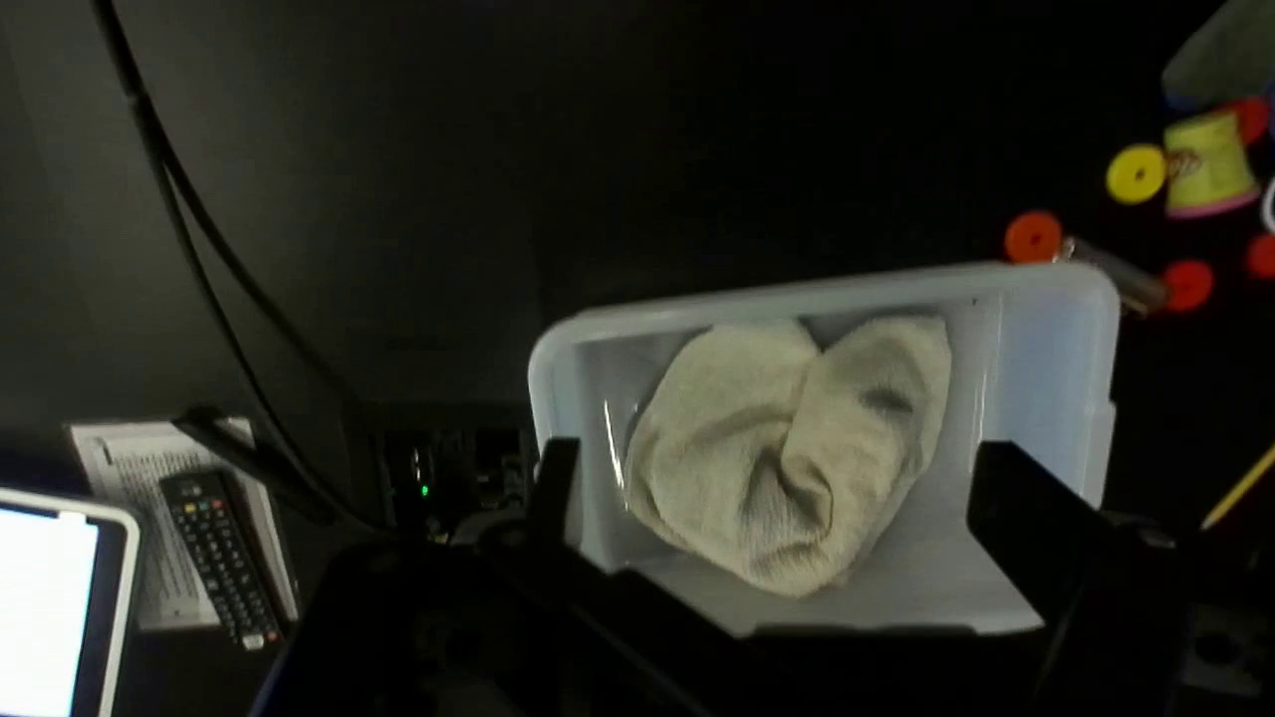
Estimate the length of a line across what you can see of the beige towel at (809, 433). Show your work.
Real span ≈ 21.2 cm
Edges: (670, 363), (912, 486)
Apparent span = √((912 - 670)² + (486 - 363)²) = 271 px
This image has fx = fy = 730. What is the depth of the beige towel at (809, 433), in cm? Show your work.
Depth = focal length · real span / apparent span = 730 · 21.2 / 271 = 57.1 cm
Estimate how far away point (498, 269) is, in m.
0.517
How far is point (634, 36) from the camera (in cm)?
45.8
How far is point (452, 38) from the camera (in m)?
0.456
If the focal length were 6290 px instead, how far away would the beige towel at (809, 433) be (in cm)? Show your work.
Depth = focal length · real span / apparent span = 6290 · 21.2 / 271 = 492.1 cm
